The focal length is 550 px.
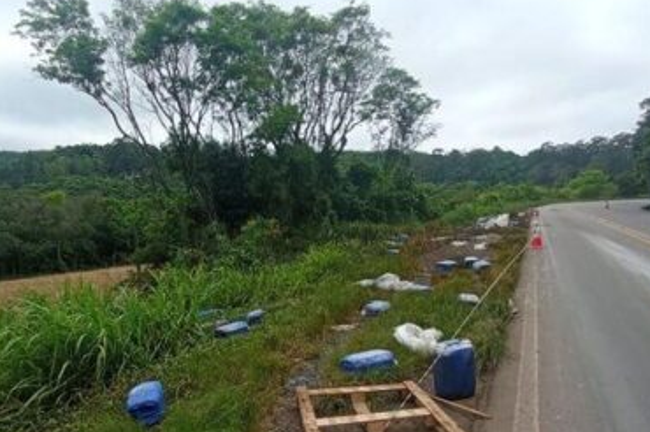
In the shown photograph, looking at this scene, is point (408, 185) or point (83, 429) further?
point (408, 185)

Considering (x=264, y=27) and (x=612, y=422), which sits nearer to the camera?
(x=612, y=422)

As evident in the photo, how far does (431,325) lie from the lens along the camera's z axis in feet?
20.7

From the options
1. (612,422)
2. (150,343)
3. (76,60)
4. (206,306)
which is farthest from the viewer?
(76,60)

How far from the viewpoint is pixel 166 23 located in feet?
67.1

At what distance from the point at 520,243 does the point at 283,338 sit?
1168 centimetres

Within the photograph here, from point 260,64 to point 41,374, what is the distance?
67.2 ft

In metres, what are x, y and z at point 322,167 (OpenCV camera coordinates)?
(-0.23, -2.66, 30.67)

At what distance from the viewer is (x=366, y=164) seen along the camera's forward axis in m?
37.5

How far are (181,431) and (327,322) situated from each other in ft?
11.4

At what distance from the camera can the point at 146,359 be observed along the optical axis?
583 centimetres

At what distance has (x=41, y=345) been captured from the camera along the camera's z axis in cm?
512

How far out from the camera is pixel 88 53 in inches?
814

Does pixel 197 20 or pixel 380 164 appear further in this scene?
pixel 380 164

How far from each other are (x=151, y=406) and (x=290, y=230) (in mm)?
21425

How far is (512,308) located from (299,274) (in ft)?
17.0

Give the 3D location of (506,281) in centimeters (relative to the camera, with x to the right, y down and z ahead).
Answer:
(303, 112, 958)

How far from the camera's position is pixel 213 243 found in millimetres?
23340

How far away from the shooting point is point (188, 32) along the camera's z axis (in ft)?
69.2

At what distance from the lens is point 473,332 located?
19.5 ft

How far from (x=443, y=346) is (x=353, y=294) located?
376 centimetres

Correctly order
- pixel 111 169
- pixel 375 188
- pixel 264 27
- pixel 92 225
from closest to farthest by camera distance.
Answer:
pixel 264 27, pixel 375 188, pixel 92 225, pixel 111 169

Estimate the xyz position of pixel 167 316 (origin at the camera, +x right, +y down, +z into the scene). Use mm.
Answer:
(-2048, 1311, 6893)
